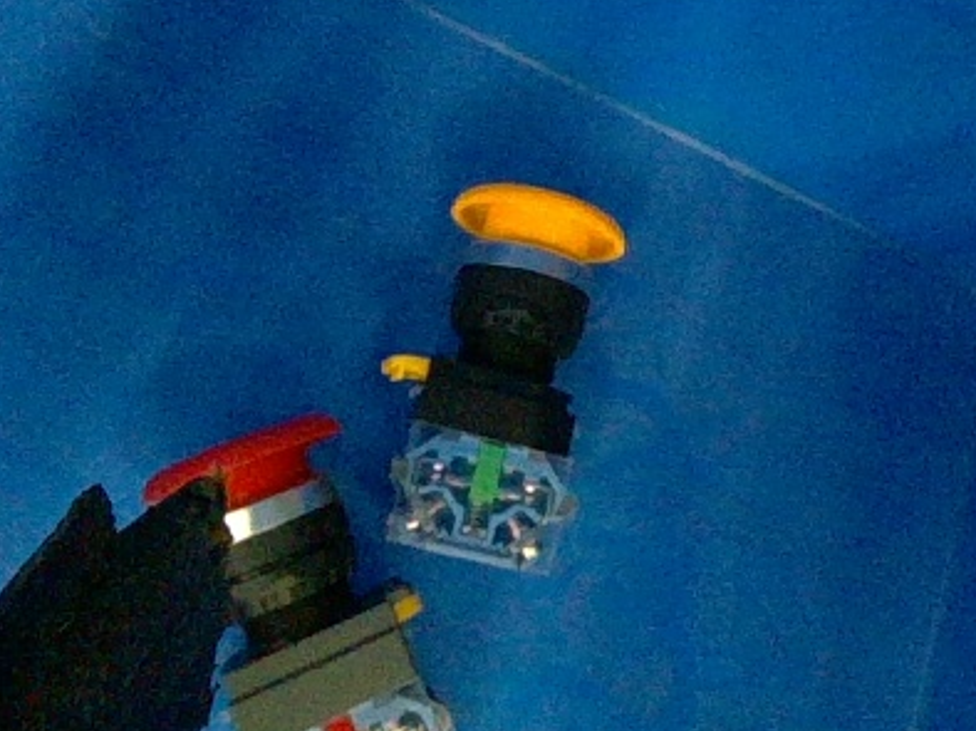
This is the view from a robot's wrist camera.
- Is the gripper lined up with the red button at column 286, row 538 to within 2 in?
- nope
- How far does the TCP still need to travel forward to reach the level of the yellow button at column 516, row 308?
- 4 in forward.
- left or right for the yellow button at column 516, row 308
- My answer: left.
